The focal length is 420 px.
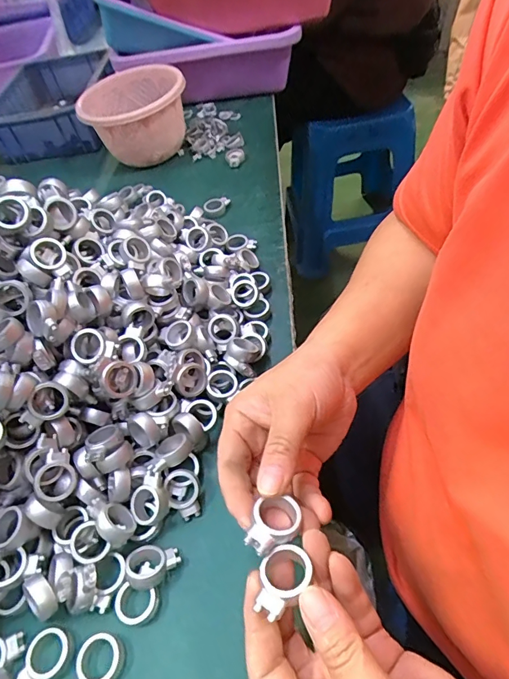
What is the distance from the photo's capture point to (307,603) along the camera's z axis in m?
0.191

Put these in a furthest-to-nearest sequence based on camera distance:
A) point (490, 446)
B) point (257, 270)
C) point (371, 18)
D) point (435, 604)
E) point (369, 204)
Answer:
point (369, 204)
point (371, 18)
point (257, 270)
point (435, 604)
point (490, 446)

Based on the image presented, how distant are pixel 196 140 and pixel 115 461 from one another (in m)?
0.455

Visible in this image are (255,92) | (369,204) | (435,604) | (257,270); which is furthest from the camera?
(369,204)

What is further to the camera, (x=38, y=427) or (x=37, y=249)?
(x=37, y=249)

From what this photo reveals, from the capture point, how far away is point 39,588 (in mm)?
259

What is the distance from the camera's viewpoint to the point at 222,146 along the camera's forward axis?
572 mm

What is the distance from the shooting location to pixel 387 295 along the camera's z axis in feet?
1.035

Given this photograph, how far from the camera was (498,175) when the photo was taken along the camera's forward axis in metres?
0.188

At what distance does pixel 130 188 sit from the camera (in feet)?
1.715

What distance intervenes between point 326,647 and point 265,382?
0.456 feet

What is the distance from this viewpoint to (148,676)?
24.5cm

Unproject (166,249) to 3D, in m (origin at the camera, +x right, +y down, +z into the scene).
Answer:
(-0.082, -0.084, 0.395)

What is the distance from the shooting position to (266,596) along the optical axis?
0.196 m

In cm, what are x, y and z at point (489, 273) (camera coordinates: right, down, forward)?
(11.3, -3.2, 20.3)

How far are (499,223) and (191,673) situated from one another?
0.290 metres

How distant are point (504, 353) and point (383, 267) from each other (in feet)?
0.473

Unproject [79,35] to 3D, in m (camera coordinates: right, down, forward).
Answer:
(-0.280, -0.485, 0.672)

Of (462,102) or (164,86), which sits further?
(164,86)

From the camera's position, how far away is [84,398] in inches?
12.31

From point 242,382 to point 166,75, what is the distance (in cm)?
43.2

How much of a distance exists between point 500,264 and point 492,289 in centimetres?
1.2

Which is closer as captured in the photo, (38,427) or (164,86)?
(38,427)
